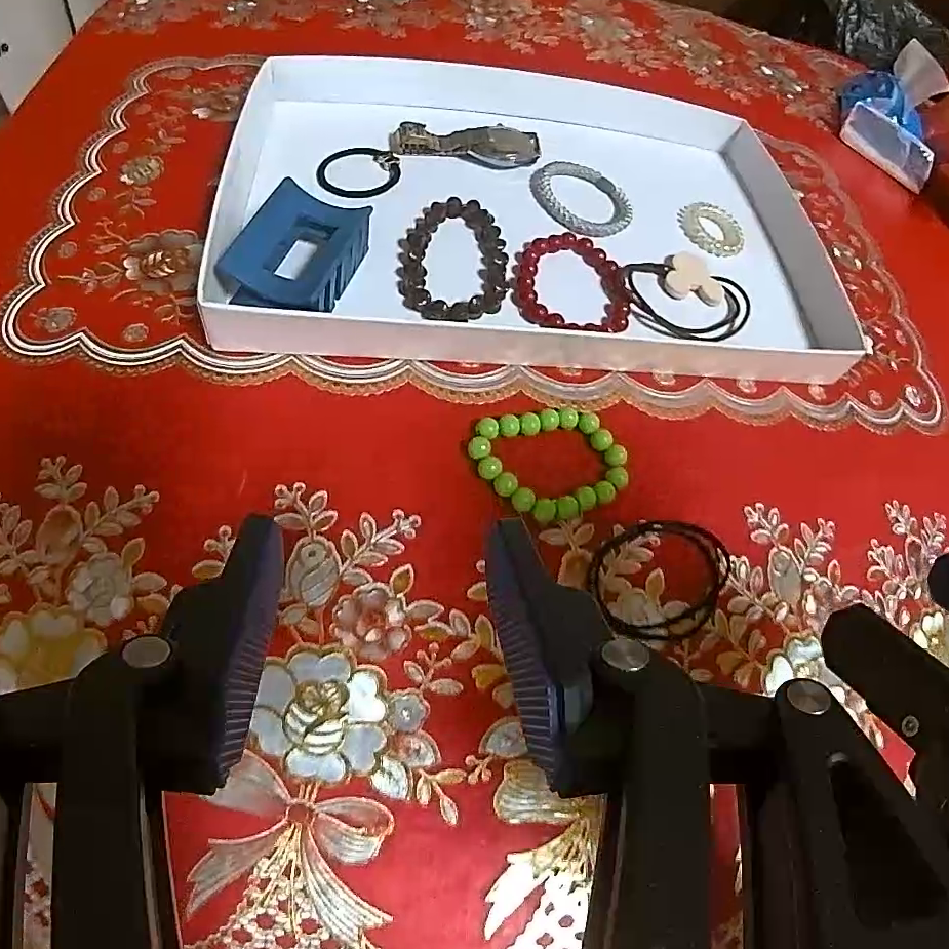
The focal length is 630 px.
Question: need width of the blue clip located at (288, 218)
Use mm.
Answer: I'd put it at 54 mm.

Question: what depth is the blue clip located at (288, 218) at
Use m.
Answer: Estimated at 0.280 m.

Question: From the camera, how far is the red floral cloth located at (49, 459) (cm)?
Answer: Roughly 24.0 cm from the viewpoint.

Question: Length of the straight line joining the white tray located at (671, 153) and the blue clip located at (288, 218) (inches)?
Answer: That's roughly 10.9 in.

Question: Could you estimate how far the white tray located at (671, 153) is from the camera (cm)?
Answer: It's 38.2 cm away.

